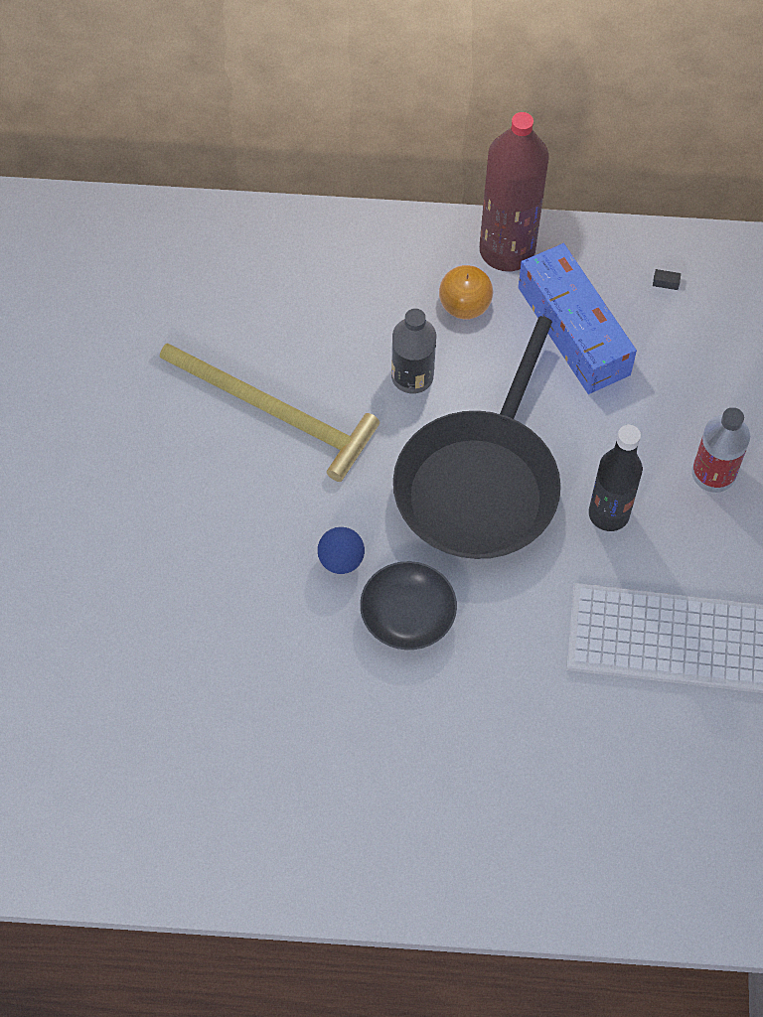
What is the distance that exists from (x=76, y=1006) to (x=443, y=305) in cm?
134.6

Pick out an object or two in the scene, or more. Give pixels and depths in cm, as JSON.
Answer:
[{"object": "bottle", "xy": [617, 482], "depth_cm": 262.9}]

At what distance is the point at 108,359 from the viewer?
288.0 centimetres

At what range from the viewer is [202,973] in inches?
128.68

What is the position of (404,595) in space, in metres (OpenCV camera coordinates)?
(0.033, 0.122, 2.703)

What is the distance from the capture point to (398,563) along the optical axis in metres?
2.69

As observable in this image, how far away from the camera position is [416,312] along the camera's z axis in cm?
273.4

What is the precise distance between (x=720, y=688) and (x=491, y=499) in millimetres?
425

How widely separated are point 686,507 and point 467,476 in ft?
1.05

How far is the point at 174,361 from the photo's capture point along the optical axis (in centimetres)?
285.6

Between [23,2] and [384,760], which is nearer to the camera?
[384,760]

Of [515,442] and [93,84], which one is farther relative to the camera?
[93,84]

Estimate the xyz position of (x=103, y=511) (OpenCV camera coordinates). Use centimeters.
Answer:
(-40.0, 0.5, 276.2)

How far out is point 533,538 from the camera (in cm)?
270.0

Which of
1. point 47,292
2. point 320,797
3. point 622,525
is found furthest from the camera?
point 47,292

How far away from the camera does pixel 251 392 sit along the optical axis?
9.272 feet

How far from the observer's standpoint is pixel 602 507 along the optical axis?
270.2 cm

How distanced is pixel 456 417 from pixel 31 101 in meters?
0.90
